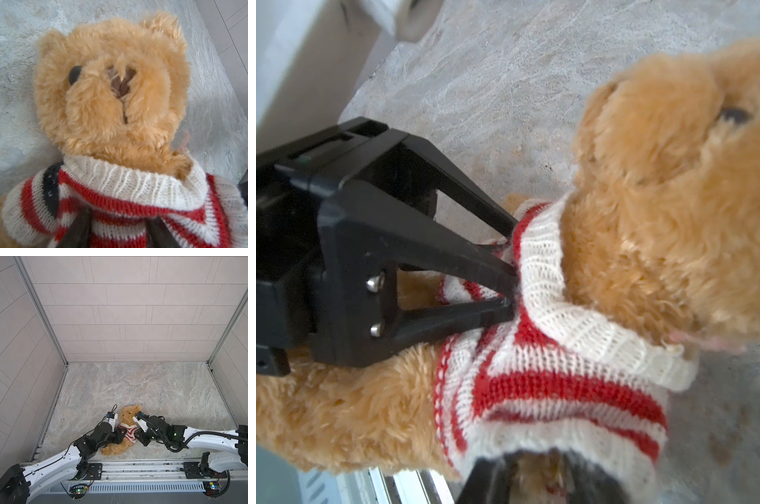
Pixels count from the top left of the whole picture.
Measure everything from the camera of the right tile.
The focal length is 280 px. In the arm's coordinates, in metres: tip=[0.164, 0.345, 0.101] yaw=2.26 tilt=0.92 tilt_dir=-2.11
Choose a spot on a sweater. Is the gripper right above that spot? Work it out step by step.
Sweater: at (551, 375)
Spot straight below the gripper: (591, 415)
Offset right in the image ≈ 0.014 m, ignoring height (the point only appears left of the landing spot because of the viewpoint)
Offset up in the image ≈ 0.016 m
Image right, in the arm's axes = (cos(yaw), sin(yaw)) = (cos(2.26), sin(2.26)) = (-0.636, 0.772)
Image up, in the arm's axes = (-sin(yaw), cos(yaw)) = (-0.772, -0.636)
Move = offset right × image right + offset up × image up = 0.014 × (-0.636, 0.772) + 0.016 × (-0.772, -0.636) = (-0.021, 0.001) m
Goal = tip + move = (0.164, 0.345) + (-0.021, 0.001) = (0.143, 0.346) m
Distance to move = √((-0.021)² + 0.001²) = 0.021 m
Lined up (within 0.02 m)? 0.021 ≥ 0.02, so no
